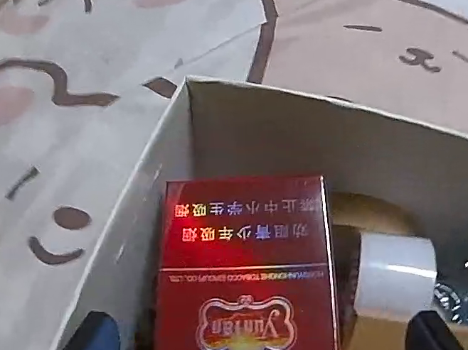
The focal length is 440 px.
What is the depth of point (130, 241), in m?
0.135
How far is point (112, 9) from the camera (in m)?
0.354
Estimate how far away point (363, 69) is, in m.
0.324
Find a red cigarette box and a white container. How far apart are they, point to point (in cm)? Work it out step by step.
Red cigarette box: at (247, 319), depth ~ 12.5 cm
White container: at (449, 149), depth ~ 14.8 cm
Difference in the image plane ~ 9.0 cm
Depth difference = 14.8 - 12.5 = 2.3 cm
Straight-line distance = sqrt(difference in the image plane**2 + depth difference**2) = sqrt(9.0**2 + 2.3**2) = 9.3 cm
